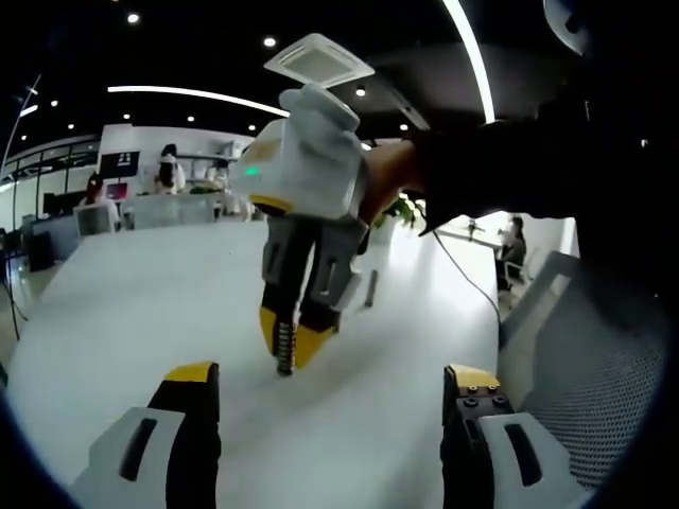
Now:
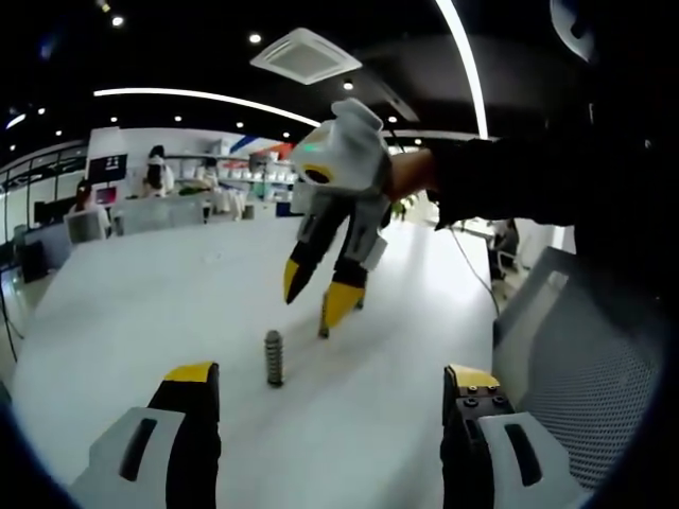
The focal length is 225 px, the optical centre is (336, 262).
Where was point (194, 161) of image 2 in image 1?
[206, 162]
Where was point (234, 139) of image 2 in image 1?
[246, 141]
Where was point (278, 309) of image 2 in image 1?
hidden
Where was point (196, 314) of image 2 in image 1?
[202, 310]
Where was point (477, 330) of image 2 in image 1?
[481, 339]
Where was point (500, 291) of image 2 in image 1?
[506, 301]
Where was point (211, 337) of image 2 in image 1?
[216, 334]
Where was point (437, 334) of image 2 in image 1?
[441, 341]
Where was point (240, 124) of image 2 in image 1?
[252, 127]
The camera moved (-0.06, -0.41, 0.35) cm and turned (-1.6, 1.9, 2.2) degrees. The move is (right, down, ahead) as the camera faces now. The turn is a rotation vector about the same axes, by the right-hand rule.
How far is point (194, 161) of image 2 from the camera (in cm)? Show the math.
In image 1: (206, 162)
Lens distortion: too large to triangulate
Depth by eye ≈ 345.5 cm
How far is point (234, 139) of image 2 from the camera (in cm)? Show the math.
In image 1: (246, 141)
Lens distortion: too large to triangulate
Depth by eye ≈ 390.2 cm
